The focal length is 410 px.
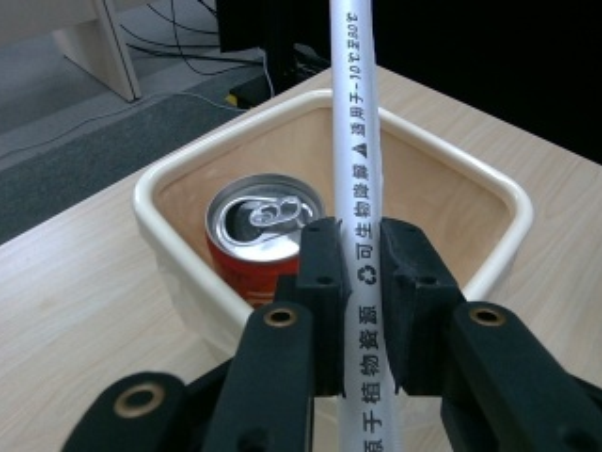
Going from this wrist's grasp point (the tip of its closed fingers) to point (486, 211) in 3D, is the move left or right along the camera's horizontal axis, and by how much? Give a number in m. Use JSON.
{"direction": "right", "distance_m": 0.089}

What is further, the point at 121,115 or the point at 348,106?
the point at 121,115

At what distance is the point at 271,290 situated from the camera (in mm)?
180

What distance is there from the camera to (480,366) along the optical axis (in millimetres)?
59

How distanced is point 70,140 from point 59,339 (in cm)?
136.7

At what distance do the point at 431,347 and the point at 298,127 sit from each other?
208mm

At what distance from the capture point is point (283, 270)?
0.568ft

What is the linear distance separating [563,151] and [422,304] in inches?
19.26

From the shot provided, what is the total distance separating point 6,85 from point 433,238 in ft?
6.484

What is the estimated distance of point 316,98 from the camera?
10.24 inches

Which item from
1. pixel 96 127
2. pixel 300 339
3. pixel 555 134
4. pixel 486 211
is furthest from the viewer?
pixel 96 127

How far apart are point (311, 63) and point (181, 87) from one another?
21.23 inches

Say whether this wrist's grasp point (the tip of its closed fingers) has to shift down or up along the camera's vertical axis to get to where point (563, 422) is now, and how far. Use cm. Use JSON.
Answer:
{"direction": "down", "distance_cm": 1.7}

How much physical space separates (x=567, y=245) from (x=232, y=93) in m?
1.456

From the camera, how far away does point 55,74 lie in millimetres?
1749

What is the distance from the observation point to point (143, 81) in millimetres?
1718

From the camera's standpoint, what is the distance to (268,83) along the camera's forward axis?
165.2 centimetres

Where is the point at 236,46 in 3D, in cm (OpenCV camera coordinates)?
(-24.8, -69.4, 159.2)

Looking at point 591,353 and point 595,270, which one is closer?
point 591,353

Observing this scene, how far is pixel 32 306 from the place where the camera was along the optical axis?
328 mm

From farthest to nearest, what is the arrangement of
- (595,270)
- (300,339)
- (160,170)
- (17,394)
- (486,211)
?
(595,270)
(17,394)
(486,211)
(160,170)
(300,339)

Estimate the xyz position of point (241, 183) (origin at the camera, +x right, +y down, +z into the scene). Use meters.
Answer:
(-0.028, -0.020, 0.198)

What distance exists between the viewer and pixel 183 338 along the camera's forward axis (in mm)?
312

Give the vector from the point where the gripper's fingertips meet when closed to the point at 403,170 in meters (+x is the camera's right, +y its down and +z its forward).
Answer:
(0.049, -0.043, 0.147)

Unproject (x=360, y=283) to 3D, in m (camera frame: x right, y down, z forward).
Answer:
(0.014, 0.014, 0.097)

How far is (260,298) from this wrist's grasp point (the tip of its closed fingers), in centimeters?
8.3

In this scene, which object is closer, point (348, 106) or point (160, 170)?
point (348, 106)
